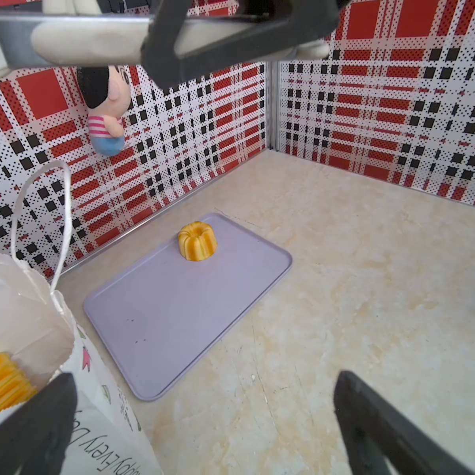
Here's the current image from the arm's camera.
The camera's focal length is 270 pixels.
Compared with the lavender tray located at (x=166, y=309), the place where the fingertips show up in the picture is lower.
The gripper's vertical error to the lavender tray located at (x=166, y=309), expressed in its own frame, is 0.26 m down.
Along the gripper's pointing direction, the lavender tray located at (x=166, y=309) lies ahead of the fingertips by 0.33 m.
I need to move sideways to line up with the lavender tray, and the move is 0.07 m left.
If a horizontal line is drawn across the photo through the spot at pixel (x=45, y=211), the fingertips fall below it.
